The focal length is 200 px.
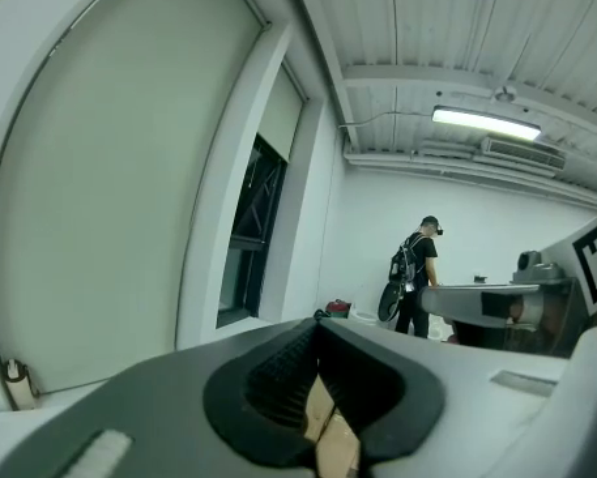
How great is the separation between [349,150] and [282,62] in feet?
5.25

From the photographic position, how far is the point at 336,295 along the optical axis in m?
2.87

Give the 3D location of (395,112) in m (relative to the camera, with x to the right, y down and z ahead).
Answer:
(1.100, -1.470, 1.859)

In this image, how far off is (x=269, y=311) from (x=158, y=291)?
1010 millimetres

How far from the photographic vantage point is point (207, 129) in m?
0.88

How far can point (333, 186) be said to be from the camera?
93.51 inches

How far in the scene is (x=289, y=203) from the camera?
1.66 metres

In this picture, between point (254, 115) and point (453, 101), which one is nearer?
point (254, 115)

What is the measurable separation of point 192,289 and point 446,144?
310.0 centimetres

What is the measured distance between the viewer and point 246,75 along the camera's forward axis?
91.7 centimetres

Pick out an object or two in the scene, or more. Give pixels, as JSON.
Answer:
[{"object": "person", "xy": [422, 274]}]

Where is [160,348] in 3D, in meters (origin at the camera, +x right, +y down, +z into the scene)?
(-0.685, 0.536, 0.815)

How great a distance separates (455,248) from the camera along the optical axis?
2349mm

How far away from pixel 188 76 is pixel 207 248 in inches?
31.66

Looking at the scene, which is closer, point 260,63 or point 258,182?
point 260,63

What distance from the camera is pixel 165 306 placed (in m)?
0.85

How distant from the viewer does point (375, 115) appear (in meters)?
2.04
